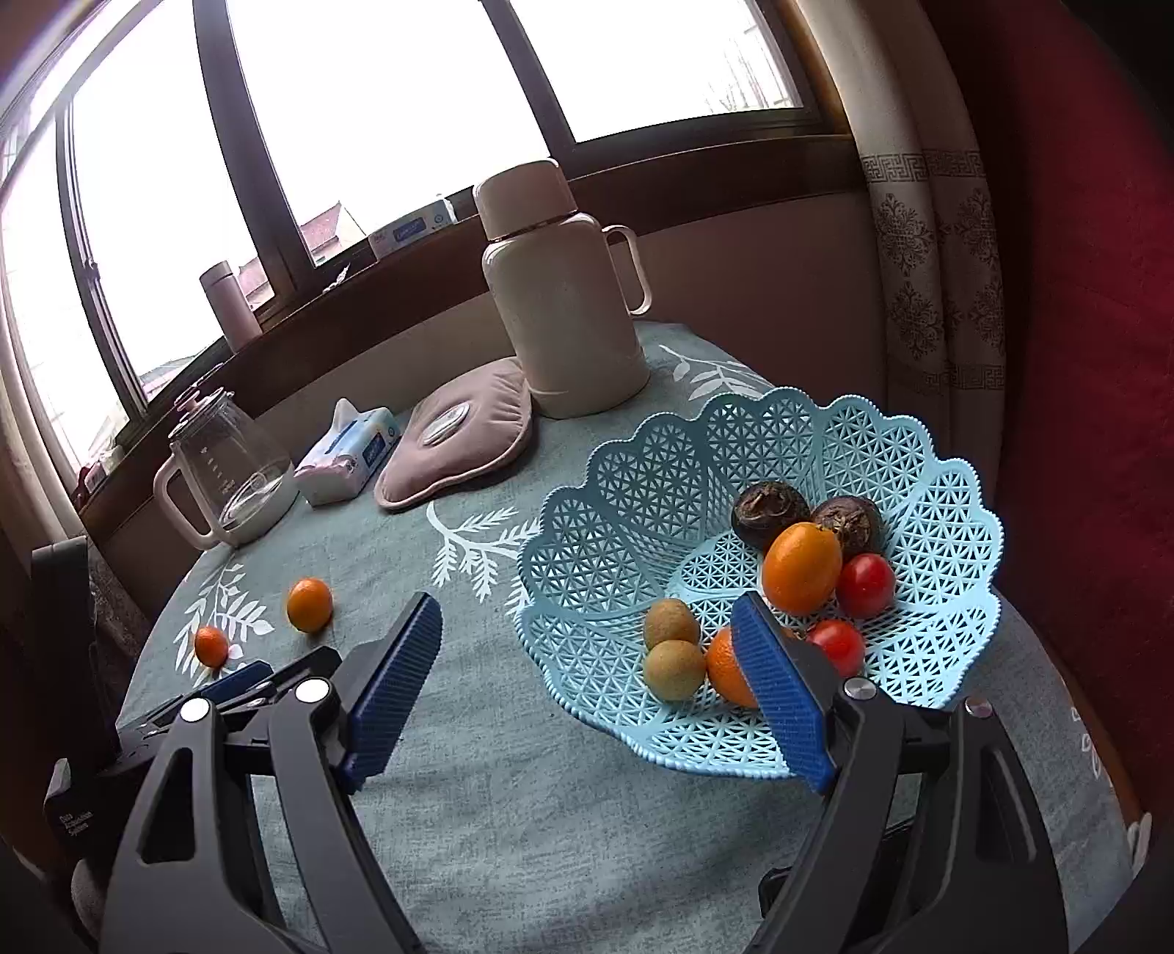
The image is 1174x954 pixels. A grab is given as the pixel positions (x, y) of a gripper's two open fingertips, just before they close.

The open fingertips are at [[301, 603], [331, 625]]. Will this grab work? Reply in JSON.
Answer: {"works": true}

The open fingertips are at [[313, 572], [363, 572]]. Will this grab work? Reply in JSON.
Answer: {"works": false, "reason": "misses"}

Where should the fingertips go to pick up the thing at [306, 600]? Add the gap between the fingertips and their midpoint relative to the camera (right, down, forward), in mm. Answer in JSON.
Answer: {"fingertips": [[294, 641], [340, 583]], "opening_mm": 63, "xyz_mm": [-208, 103, 301]}

